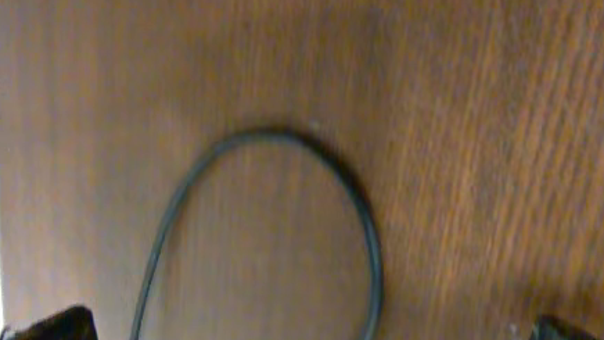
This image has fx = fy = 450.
Operator: How much distance separates the camera from the spot at x=370, y=97? Round it. Don't use digits.
Robot: Twelve centimetres
Operator: How far does the spot at x=600, y=117 lie from the point of view of this shot? Round it. Don't use digits.
Robot: Nine centimetres
Operator: Pick the nearer of the spot at x=281, y=278 and the spot at x=110, y=239.
Robot: The spot at x=281, y=278
Operator: Can you measure the spot at x=370, y=97 to the spot at x=600, y=117? Round it. Don't use digits.
Robot: Five centimetres
Operator: Could you check which is nearer to the camera, the spot at x=49, y=125 or the spot at x=385, y=15?
Robot: The spot at x=385, y=15
Operator: Looking at this photo, what's the depth of the spot at x=200, y=92? Round it. Don't use digits.
Robot: Seventeen centimetres
